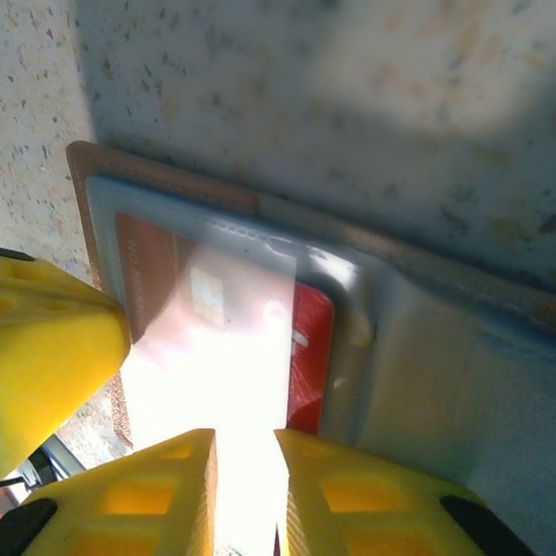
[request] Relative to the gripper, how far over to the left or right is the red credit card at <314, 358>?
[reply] Right: 0.011 metres
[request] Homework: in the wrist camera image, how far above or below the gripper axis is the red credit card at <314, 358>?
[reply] Up: 0.027 metres
